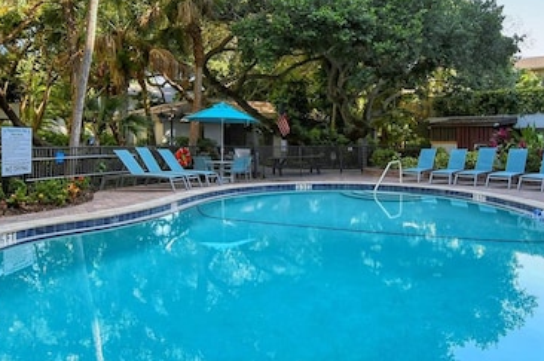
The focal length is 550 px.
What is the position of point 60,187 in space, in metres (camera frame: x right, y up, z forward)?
(-4.32, -0.14, 11.44)

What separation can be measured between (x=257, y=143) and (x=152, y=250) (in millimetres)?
17774

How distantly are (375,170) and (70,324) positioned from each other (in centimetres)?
1594

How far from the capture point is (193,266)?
7390 mm

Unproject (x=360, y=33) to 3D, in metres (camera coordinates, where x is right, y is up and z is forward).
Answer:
(2.63, 4.38, 16.13)

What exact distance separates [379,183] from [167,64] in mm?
8268

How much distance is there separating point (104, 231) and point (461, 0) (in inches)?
635

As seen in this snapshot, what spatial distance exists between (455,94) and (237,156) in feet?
33.6

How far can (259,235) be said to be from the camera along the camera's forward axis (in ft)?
31.1

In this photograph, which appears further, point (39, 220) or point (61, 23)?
point (61, 23)

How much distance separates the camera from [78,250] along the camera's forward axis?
8182 mm

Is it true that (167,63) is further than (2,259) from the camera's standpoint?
Yes

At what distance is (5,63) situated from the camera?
20.1 m

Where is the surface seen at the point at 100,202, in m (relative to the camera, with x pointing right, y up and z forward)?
(-3.63, -0.46, 11.86)

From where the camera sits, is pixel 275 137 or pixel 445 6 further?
pixel 275 137

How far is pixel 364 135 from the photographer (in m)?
21.1

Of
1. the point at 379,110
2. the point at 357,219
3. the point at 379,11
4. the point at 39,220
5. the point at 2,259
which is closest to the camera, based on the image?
the point at 2,259

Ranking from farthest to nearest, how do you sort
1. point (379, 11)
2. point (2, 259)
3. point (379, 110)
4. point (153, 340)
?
point (379, 110), point (379, 11), point (2, 259), point (153, 340)

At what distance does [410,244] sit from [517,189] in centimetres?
691

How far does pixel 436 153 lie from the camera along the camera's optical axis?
55.5 ft

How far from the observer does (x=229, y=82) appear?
22.3 m

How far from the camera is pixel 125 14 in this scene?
1682cm

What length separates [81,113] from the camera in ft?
46.7
